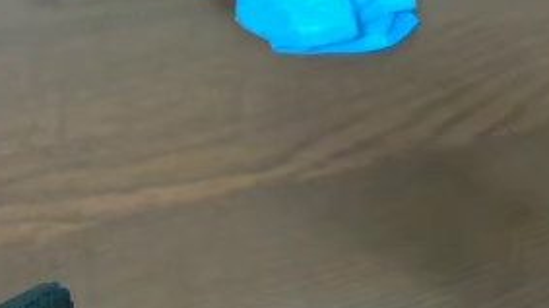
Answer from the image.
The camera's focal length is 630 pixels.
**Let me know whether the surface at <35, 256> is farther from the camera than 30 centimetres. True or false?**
True

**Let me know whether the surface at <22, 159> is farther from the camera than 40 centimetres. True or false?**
True

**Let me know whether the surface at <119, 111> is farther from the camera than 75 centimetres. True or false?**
False

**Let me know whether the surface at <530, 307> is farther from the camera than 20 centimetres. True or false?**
True

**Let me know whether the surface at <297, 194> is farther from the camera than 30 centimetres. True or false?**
True

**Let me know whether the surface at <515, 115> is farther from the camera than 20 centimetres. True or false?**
True

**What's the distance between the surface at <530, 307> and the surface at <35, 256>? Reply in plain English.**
The surface at <35, 256> lies at a distance from the surface at <530, 307> of about 33.3 centimetres.

